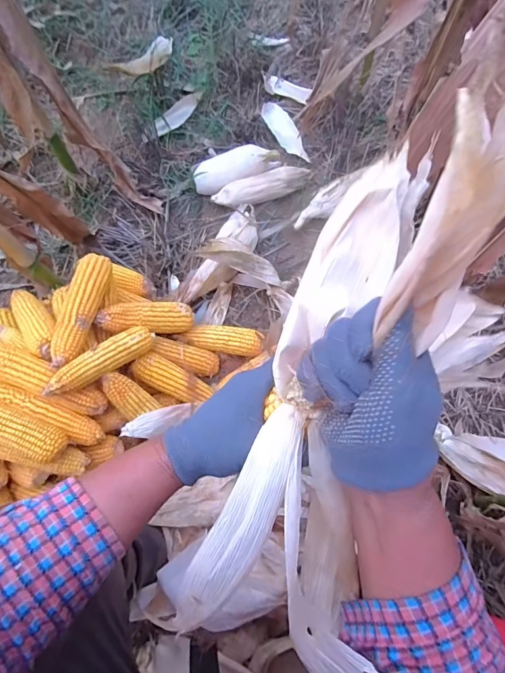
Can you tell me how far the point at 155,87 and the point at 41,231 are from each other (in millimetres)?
501

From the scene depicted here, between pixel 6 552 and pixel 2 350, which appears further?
pixel 2 350

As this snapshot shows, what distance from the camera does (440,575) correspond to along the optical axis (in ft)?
0.75

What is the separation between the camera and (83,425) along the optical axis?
65.3 centimetres

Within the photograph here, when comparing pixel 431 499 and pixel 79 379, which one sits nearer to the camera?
pixel 431 499

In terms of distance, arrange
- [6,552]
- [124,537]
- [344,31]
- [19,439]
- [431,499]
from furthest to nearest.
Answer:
1. [344,31]
2. [19,439]
3. [124,537]
4. [6,552]
5. [431,499]

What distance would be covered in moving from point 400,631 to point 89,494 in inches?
9.01

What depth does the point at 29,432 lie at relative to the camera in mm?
588

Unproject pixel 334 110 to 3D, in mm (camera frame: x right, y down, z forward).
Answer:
(223, -615, 1014)

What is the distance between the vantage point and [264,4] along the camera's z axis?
1285 millimetres

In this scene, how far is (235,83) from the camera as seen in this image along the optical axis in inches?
43.37

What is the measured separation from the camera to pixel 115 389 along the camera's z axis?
662 mm

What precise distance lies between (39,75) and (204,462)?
30.96 inches

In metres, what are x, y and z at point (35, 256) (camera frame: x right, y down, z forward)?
(-0.420, -0.155, 0.735)

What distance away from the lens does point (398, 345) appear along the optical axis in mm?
212

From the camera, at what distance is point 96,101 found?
115.9 cm

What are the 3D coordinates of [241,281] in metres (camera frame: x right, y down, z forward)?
(-0.026, -0.132, 0.907)

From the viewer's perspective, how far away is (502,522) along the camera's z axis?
0.49 meters

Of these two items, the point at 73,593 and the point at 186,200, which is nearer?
the point at 73,593

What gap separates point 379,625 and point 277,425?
142 mm

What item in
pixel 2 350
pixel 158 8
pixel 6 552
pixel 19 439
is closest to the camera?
pixel 6 552

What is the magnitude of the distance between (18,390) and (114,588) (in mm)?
414

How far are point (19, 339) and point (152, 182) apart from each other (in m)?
0.54
